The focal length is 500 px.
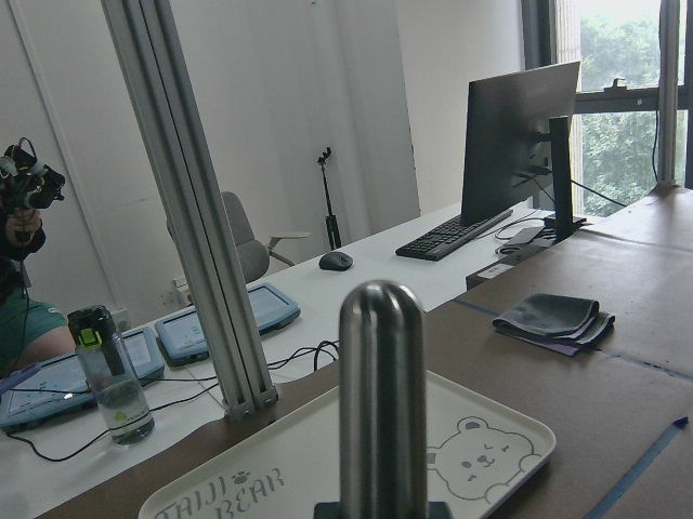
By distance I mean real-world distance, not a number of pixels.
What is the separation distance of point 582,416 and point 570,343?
147 mm

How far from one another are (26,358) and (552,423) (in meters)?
1.310

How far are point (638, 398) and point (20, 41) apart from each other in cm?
251.5

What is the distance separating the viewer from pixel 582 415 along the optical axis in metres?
0.563

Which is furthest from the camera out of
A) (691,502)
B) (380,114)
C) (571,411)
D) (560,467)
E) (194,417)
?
(380,114)

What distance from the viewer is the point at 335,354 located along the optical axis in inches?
34.46

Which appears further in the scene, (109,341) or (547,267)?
(547,267)

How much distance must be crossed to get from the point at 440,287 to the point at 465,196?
23.0 centimetres

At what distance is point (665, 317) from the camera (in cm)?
72.5

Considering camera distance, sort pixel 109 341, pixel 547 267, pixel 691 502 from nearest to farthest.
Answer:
pixel 691 502 < pixel 109 341 < pixel 547 267

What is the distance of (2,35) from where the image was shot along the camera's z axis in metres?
2.051

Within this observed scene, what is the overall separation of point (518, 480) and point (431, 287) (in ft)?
2.466

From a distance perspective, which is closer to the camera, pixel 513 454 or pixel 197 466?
pixel 513 454

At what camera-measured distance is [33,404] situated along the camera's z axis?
0.918 m

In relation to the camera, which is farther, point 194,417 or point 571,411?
point 194,417

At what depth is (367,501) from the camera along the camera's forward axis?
98 millimetres

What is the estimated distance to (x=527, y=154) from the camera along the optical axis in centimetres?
123.5

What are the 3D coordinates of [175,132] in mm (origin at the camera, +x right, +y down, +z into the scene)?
(-182, -138, 536)

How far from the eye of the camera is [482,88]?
1.028 m

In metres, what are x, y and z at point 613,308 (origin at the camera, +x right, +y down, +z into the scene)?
(0.408, 0.071, 0.772)

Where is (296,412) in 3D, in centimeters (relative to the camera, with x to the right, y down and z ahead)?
(-6.4, 19.0, 63.5)

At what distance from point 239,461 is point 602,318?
20.93 inches

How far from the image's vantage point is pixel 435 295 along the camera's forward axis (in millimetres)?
1160
